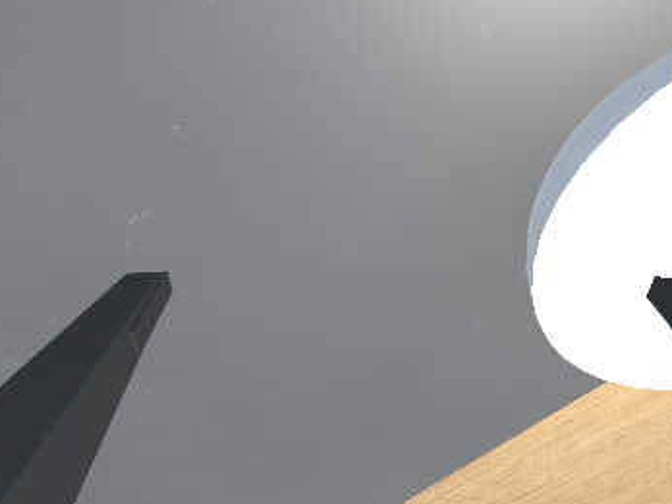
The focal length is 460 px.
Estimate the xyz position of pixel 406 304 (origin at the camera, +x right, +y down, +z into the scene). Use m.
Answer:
(0.021, 0.015, 0.139)

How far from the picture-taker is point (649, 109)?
0.233 feet

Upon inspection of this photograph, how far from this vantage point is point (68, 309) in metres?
0.139

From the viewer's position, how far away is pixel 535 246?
8.9 centimetres

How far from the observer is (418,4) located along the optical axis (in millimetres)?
90

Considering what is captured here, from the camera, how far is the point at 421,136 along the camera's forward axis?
4.21 inches

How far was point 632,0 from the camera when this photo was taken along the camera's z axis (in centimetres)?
9.0

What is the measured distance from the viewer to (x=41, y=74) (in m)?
0.098

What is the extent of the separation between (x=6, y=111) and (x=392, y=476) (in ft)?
0.594

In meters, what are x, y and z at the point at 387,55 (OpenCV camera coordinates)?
(0.011, -0.042, 0.096)

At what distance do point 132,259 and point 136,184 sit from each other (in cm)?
2.4

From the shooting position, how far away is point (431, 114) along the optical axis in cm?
10.4

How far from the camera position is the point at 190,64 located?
0.318 ft

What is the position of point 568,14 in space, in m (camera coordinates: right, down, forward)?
(0.048, -0.049, 0.091)
